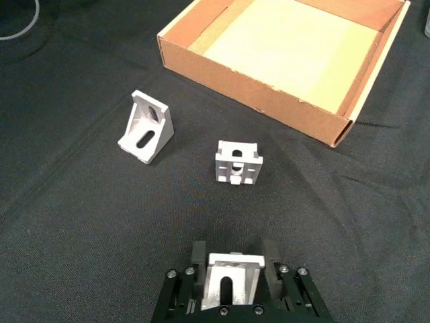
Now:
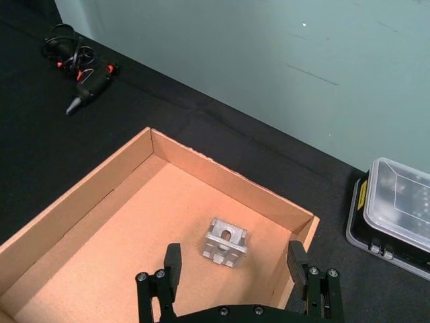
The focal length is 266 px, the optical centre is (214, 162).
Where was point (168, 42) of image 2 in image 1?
out of view
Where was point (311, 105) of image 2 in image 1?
out of view
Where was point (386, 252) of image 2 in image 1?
out of view
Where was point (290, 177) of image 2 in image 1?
out of view
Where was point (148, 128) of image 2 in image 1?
out of view
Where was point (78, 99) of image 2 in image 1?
out of view
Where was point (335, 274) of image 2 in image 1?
on the gripper
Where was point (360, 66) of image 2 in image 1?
out of view
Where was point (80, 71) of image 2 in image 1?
out of view
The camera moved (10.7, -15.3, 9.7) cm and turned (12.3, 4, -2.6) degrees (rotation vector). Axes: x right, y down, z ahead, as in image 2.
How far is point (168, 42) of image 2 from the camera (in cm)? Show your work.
Same point in image 1: out of view, so can't triangulate
Estimated depth ≈ 75.1 cm
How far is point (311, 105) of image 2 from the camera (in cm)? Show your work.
Same point in image 1: out of view, so can't triangulate
Estimated depth ≈ 62.0 cm
